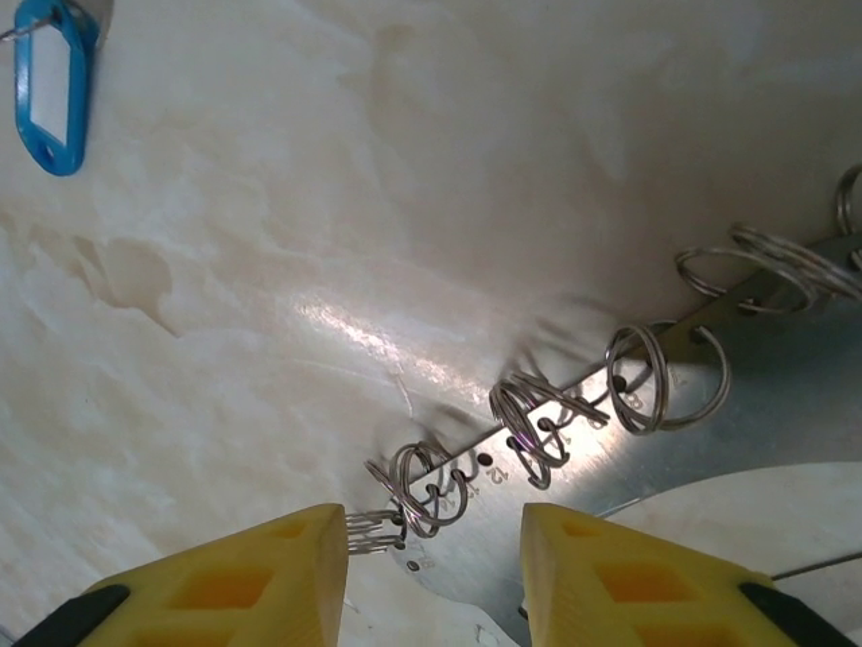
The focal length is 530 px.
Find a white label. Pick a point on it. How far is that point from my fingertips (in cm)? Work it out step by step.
Where the fingertips would meet: at (434, 529), depth ≈ 9.3 cm
White label: at (51, 53), depth ≈ 13.6 cm
Ahead = object depth - fingertip depth = 13.6 - 9.3 = 4.3 cm
Right of the fingertips ≈ -9.9 cm
Down from the fingertips ≈ -10.7 cm
Distance = √(ahead² + right² + down²) = √(4.3² + (-9.9)² + (-10.7)²) = 15.2 cm
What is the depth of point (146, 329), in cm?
17.0
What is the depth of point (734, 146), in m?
0.09
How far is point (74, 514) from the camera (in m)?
0.23
